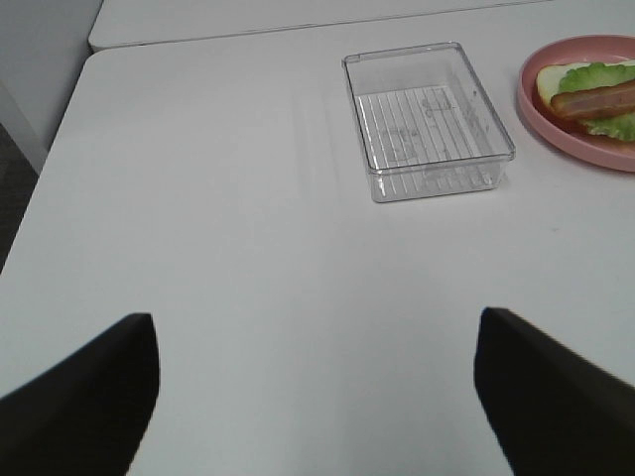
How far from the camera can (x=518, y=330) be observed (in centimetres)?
10.4

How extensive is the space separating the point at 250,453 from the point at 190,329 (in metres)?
0.111

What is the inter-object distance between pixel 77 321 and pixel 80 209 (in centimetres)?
13.2

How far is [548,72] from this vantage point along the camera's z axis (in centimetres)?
54.8

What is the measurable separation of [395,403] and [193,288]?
0.634 feet

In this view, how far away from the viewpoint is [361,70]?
0.569 m

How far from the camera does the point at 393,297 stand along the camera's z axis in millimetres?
407

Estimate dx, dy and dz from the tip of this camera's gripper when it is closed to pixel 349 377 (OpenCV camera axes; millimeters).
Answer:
(25, 88, 245)

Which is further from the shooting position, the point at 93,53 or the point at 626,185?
the point at 93,53

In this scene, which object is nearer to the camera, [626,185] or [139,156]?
[626,185]

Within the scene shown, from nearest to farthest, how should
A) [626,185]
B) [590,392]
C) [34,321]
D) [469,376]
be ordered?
1. [590,392]
2. [469,376]
3. [34,321]
4. [626,185]

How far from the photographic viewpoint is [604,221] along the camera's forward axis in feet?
1.456

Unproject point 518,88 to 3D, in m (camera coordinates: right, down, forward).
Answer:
(0.220, -0.139, 0.537)

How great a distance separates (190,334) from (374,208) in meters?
0.203

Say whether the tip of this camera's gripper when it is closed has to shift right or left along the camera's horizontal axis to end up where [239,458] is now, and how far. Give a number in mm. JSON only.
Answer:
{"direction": "left", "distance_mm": 52}

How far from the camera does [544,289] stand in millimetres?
403

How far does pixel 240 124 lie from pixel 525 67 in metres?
0.329

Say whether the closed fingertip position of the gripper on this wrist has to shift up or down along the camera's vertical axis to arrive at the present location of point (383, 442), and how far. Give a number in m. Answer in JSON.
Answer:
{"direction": "down", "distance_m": 0.122}

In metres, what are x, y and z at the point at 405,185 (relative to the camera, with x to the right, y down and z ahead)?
(0.084, -0.028, 0.459)

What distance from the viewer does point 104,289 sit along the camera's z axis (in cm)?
43.3

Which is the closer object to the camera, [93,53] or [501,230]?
[501,230]

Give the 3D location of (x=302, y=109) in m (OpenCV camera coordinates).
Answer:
(-0.016, -0.126, 0.579)

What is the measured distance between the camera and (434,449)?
329mm

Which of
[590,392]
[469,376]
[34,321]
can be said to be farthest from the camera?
[34,321]

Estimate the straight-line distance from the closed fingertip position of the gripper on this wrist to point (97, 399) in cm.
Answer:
5.0

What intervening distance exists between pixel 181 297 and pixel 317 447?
170 millimetres

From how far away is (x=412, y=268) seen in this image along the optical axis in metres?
0.425
